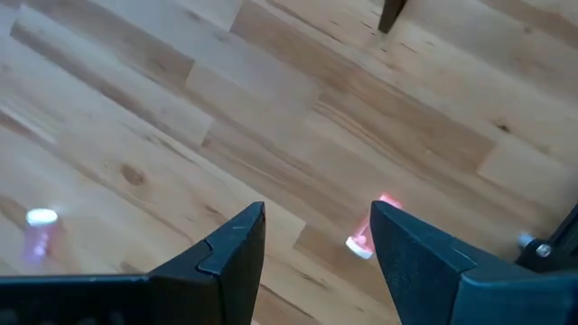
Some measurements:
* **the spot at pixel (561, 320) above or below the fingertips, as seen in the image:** below
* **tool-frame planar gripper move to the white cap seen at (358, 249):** right: 5.2 cm; down: 12.9 cm
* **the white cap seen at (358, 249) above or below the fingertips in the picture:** below
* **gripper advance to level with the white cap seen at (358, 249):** 14.8 cm
